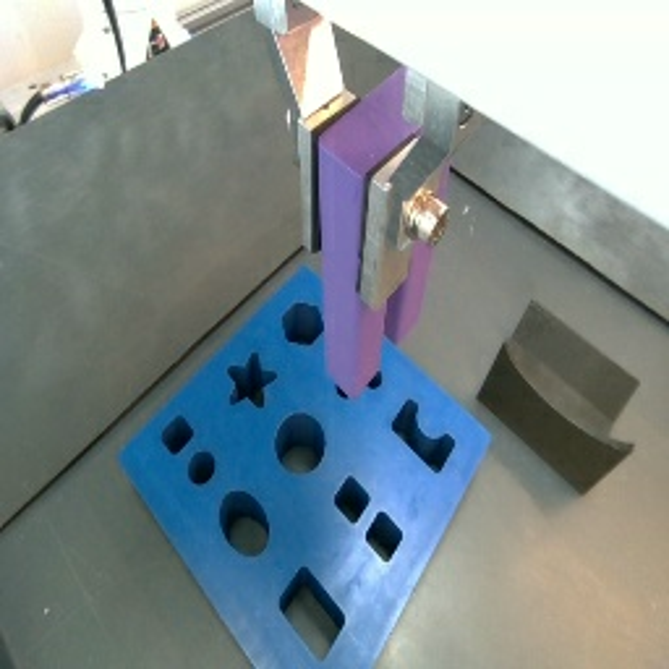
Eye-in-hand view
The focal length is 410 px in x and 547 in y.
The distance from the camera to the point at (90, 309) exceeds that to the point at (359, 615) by 72 mm.
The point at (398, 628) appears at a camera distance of 334 mm.
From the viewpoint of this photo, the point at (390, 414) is 367 mm away.
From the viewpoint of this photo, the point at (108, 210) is 346 mm away.
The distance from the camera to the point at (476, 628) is 335 mm.
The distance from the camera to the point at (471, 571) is 355 mm.
